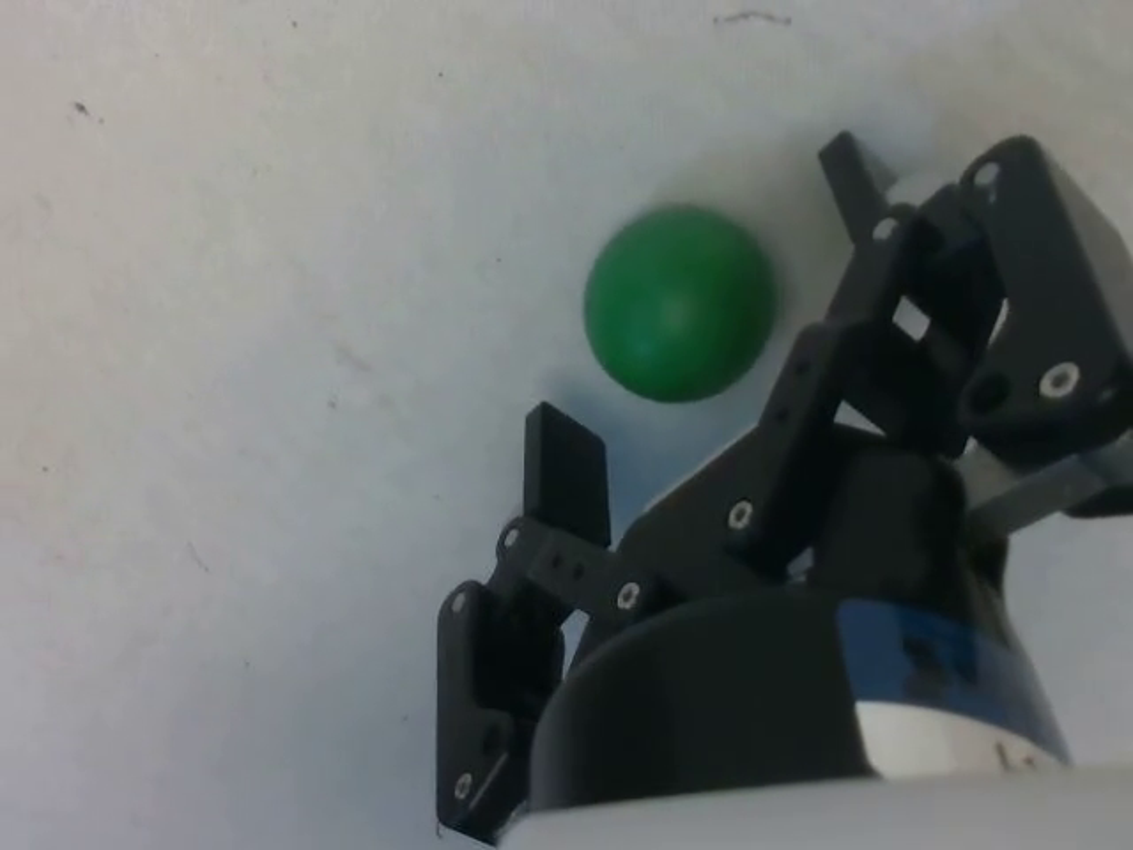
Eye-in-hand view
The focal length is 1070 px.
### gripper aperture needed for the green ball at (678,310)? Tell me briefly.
The green ball at (678,310) has a width of 4.1 cm.

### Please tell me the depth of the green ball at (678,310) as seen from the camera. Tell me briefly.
The green ball at (678,310) lies at roughly 22.9 cm from the camera.

